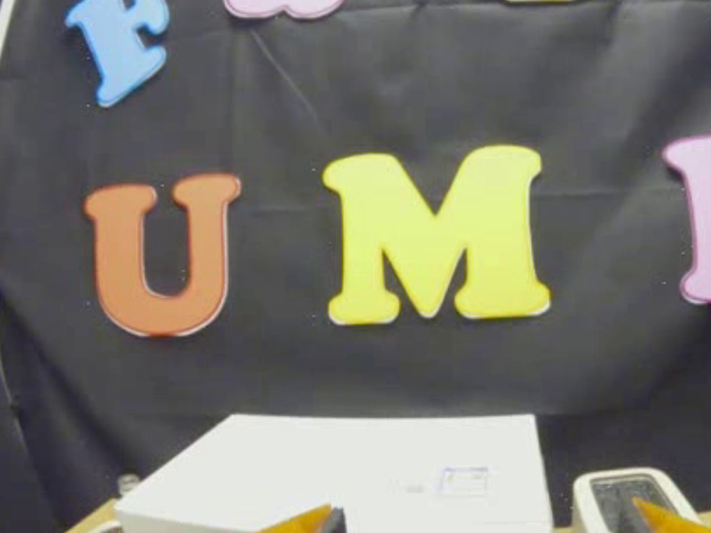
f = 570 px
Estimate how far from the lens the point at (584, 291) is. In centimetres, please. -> 82 centimetres.
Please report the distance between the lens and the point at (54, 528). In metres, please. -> 1.04 metres.
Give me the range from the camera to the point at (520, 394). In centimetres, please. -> 85 centimetres.
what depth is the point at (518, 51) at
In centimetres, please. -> 85 centimetres.
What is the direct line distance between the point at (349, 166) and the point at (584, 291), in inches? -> 18 inches.
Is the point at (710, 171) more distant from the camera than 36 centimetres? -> Yes.
